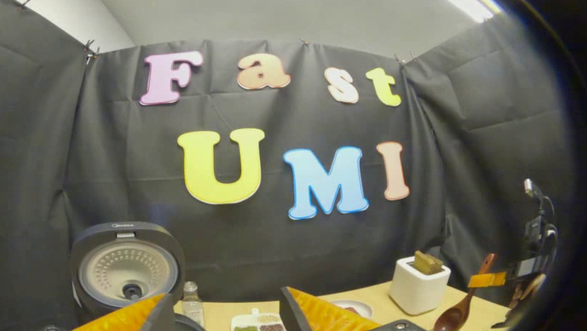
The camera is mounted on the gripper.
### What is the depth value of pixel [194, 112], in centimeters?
Estimated at 90.8 centimeters.

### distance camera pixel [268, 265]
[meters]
It's roughly 0.797 meters from the lens.

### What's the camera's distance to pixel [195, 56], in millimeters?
Depth: 997 millimeters.

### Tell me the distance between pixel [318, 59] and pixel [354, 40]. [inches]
Close to 71.3 inches.

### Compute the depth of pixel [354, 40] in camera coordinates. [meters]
Estimated at 2.443 meters.

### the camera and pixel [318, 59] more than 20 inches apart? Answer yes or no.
Yes.

